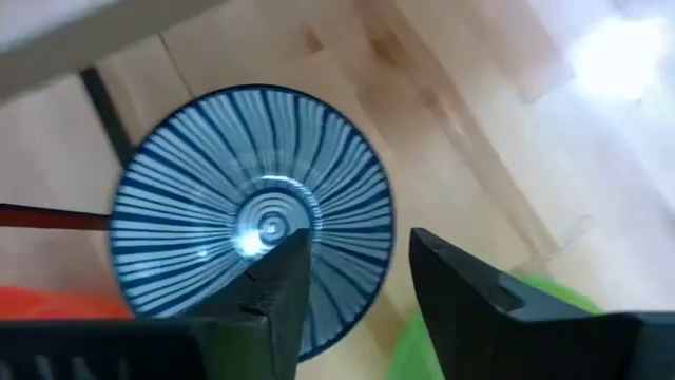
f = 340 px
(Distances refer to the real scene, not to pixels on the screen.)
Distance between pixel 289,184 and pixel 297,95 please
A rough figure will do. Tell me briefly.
About 5 cm.

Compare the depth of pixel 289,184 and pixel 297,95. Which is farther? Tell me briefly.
Looks like pixel 289,184.

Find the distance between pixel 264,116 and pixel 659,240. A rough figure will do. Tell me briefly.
Roughly 23 cm in a straight line.

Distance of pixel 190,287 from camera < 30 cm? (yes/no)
yes

